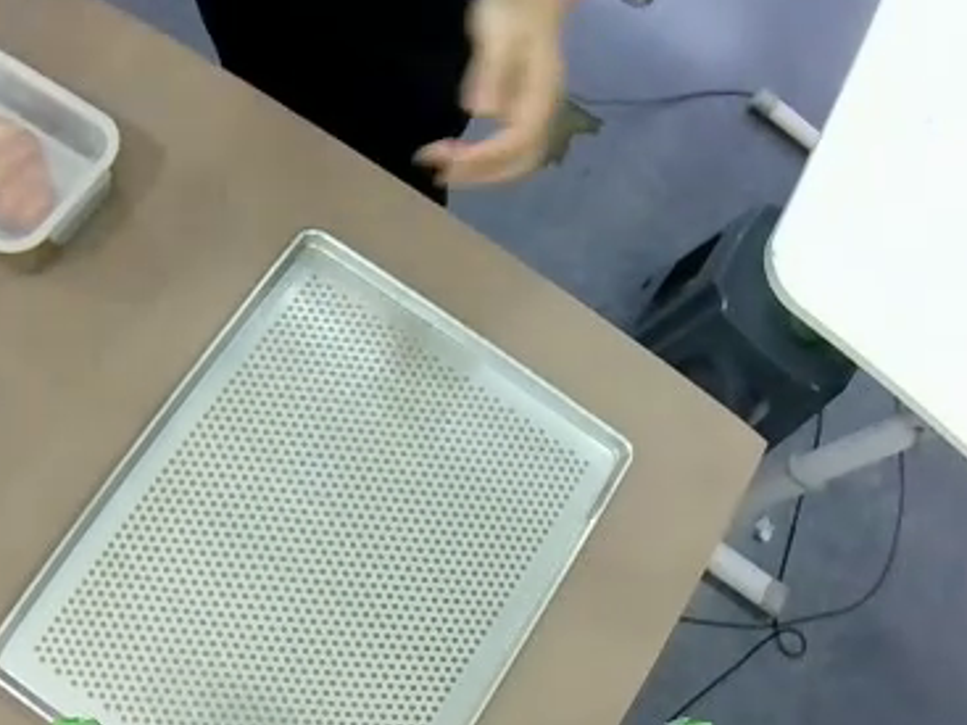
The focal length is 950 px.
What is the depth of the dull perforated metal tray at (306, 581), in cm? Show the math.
Physical size ≈ 30.7 cm
Edges: (138, 444), (495, 688)
Size in the image = √((495 - 138)² + (688 - 444)²) = 432 px
Distance from the camera = focal length · physical size / size in the image = 950 · 30.7 / 432 = 67.5 cm
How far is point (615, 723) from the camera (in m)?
0.671
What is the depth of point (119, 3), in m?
1.757
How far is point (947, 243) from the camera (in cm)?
83.3
